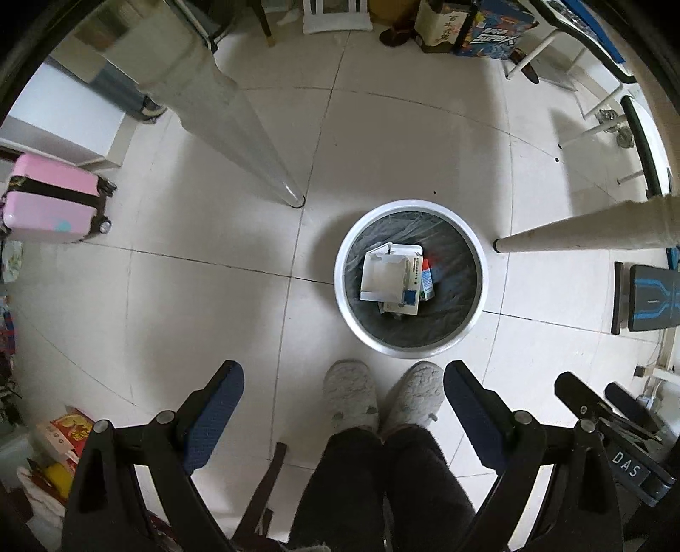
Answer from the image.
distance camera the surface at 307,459 about 664 millimeters
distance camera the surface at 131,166 about 641 millimeters
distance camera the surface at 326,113 about 620 millimeters
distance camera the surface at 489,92 about 593 millimeters
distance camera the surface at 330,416 about 603 millimeters
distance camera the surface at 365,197 about 629 millimeters
